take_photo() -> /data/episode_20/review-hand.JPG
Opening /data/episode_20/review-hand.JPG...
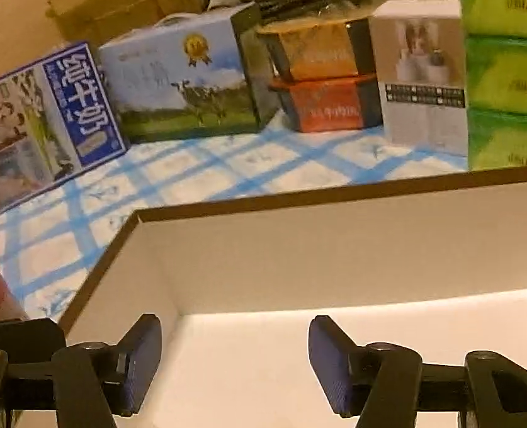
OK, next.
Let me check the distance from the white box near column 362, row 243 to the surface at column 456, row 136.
294mm
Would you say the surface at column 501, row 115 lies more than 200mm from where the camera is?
Yes
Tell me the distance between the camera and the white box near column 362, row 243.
348mm
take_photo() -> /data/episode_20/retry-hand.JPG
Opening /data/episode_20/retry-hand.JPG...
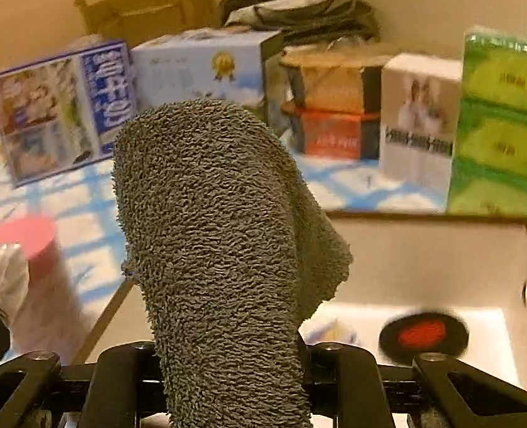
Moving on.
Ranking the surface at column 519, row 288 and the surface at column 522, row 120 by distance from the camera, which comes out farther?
The surface at column 522, row 120
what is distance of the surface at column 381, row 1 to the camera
1438mm
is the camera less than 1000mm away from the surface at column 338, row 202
Yes
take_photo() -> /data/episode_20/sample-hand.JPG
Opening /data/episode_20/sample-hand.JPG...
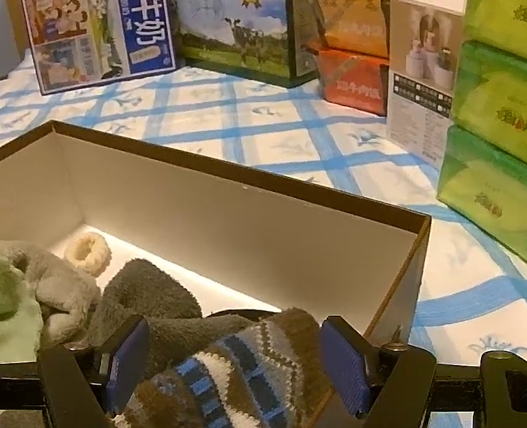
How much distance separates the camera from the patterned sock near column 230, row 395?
232mm
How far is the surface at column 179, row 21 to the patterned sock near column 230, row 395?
789mm
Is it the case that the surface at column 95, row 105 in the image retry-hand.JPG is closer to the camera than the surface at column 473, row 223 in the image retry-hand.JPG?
No
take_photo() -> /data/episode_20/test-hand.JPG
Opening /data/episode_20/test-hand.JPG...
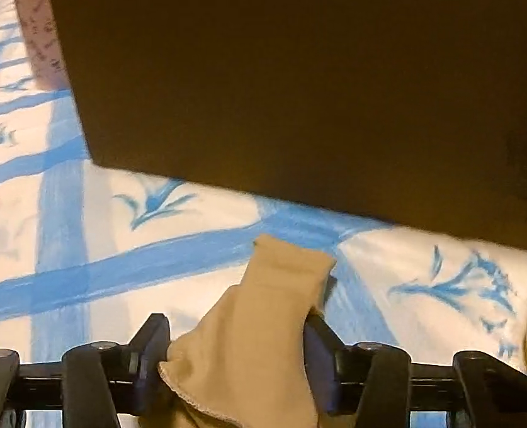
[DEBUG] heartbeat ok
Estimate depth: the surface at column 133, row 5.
190mm
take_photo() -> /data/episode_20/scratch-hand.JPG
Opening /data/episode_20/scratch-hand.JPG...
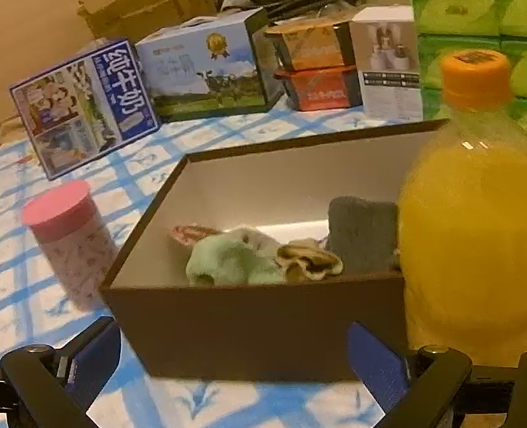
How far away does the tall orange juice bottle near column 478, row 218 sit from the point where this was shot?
188mm
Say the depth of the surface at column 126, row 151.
977mm
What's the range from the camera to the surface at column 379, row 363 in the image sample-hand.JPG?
105mm
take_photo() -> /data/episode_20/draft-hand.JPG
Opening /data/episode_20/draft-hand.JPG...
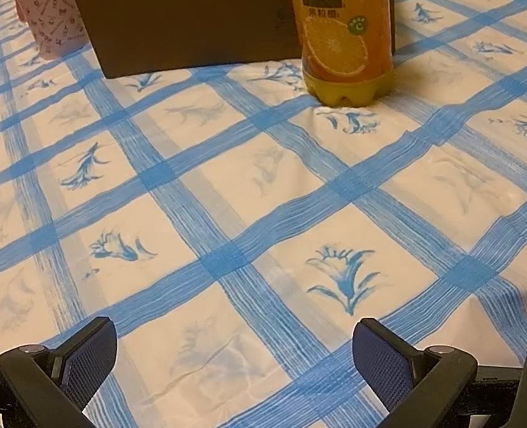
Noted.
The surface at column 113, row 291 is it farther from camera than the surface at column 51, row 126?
No
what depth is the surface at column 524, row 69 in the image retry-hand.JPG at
493mm
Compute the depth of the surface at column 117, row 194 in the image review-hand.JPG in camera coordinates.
695mm
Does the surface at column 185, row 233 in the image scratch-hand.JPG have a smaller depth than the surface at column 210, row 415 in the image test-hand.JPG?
No
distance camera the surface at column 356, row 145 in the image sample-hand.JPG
555mm
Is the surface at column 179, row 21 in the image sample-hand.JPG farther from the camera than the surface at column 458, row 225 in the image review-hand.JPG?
Yes
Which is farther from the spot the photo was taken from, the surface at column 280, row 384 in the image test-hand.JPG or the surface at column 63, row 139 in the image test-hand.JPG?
The surface at column 63, row 139 in the image test-hand.JPG
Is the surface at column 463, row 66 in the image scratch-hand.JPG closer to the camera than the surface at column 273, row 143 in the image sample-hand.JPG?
Yes
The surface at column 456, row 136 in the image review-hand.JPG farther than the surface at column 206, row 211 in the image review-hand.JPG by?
197mm
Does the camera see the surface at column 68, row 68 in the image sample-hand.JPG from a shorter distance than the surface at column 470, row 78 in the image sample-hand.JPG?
No
